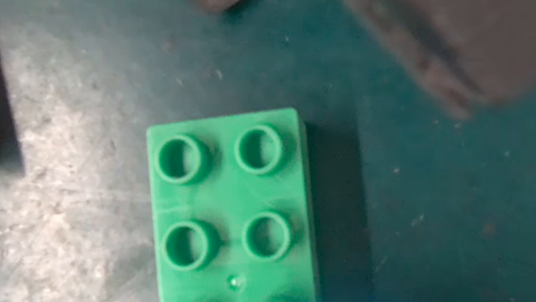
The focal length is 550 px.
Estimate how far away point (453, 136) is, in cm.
13.7
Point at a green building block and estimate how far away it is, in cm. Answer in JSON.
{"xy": [227, 165], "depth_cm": 11.4}
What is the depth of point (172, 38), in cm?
14.1
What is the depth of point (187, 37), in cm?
14.1
